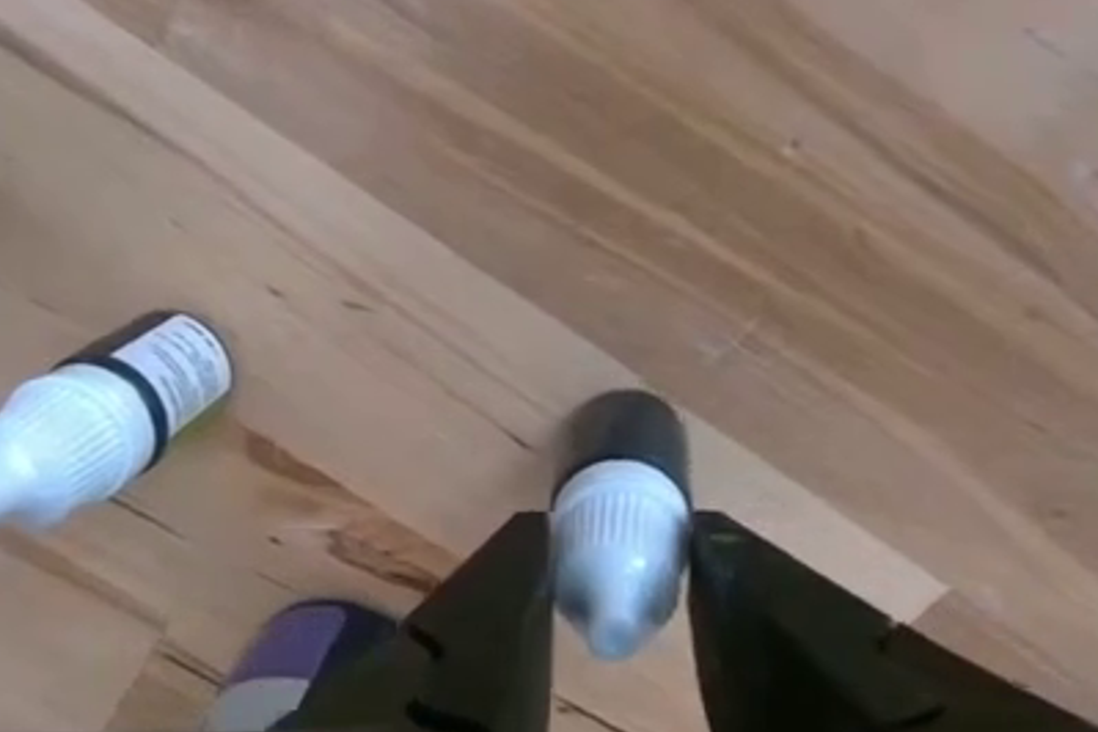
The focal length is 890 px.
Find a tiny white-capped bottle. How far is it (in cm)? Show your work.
Location: (83, 427)
Edges: (49, 374), (117, 488)
Size in pixels = √((117 - 49)² + (488 - 374)²) = 133 px
Real size ≈ 1.7 cm
Depth = focal length · real size / size in pixels = 890 · 1.7 / 133 = 11.4 cm
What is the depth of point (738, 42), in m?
0.114
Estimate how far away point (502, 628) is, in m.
0.073
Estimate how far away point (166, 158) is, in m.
0.130
